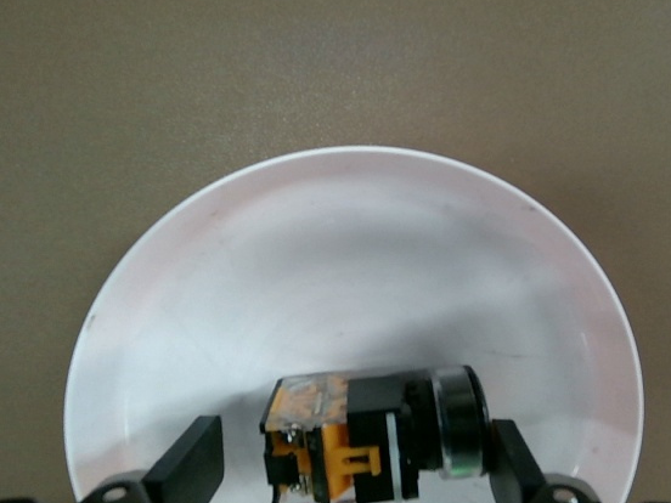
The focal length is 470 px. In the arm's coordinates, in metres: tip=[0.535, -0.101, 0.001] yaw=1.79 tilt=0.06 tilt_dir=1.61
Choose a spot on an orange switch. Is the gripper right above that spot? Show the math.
Orange switch: at (368, 452)
Going straight down, the gripper lands at: (361, 431)
Offset right in the image ≈ 0.002 m
Offset up in the image ≈ 0.011 m, after correcting for the viewing angle (in raw pixels, the point is below the landing spot)
Image right, in the arm's axes = (cos(yaw), sin(yaw)) = (cos(1.79), sin(1.79)) = (-0.217, 0.976)
Image up, in the arm's axes = (-sin(yaw), cos(yaw)) = (-0.976, -0.217)
Move = offset right × image right + offset up × image up = 0.002 × (-0.217, 0.976) + 0.011 × (-0.976, -0.217) = (-0.011, 0.000) m
New position = tip + move = (0.535, -0.101) + (-0.011, 0.000) = (0.524, -0.101) m
Distance to move = √((-0.011)² + 0.000²) = 0.011 m
Lined up (within 0.02 m)? 0.011 < 0.02, so yes
